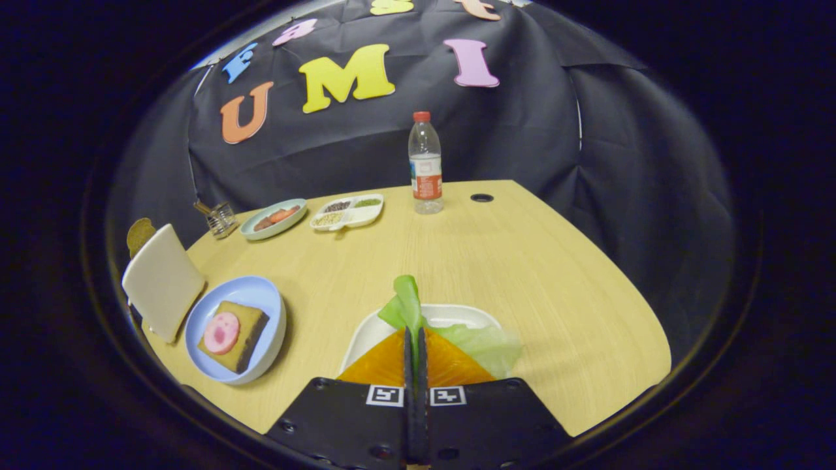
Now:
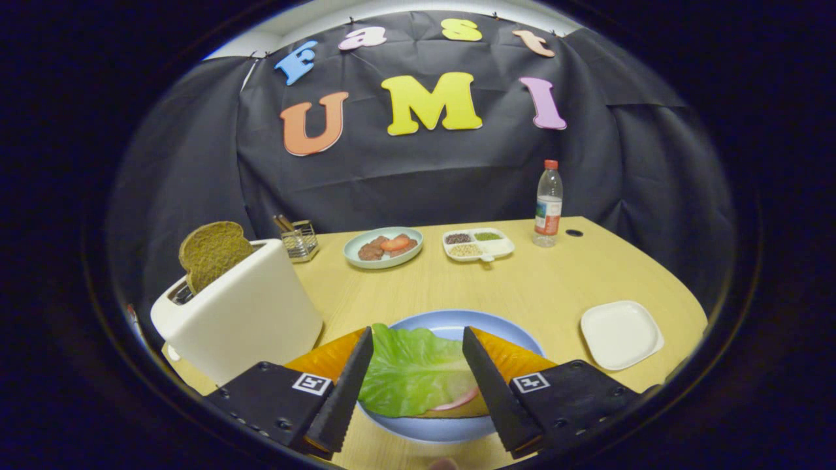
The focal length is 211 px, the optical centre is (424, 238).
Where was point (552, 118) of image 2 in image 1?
[480, 76]
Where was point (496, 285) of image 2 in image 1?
[331, 254]
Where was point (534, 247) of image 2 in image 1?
[411, 213]
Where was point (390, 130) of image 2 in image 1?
[305, 109]
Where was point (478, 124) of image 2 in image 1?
[390, 90]
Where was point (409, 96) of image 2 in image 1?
[323, 74]
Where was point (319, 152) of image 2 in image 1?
[248, 138]
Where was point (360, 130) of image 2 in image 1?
[281, 112]
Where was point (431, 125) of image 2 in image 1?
[342, 98]
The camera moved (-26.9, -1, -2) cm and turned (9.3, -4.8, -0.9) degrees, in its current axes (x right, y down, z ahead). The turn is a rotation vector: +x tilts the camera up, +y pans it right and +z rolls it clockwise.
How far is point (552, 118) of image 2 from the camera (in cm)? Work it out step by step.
Same point in image 1: (480, 76)
Lens distortion: too large to triangulate
Estimated depth: about 60.2 cm
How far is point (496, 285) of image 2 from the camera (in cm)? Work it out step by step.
Same point in image 1: (331, 254)
Lens distortion: too large to triangulate
Estimated depth: about 35.9 cm
